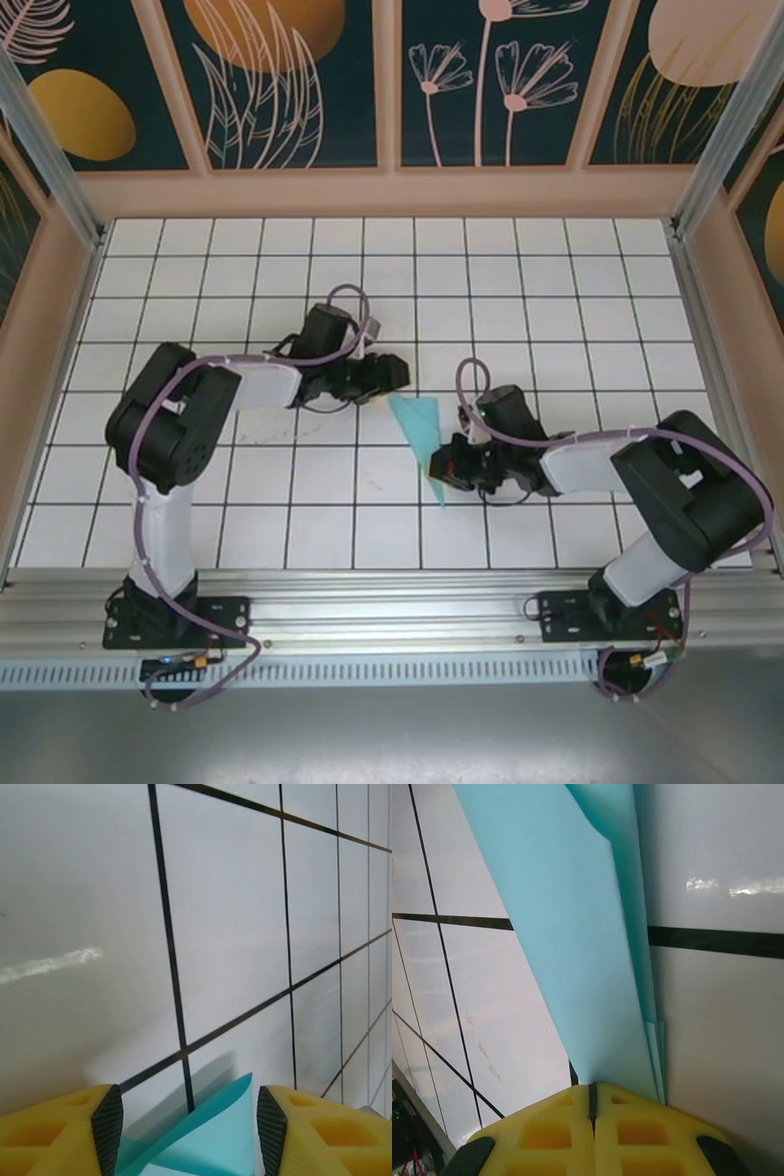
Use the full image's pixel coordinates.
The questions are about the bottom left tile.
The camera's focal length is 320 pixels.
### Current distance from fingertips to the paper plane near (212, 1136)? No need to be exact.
0.05 metres

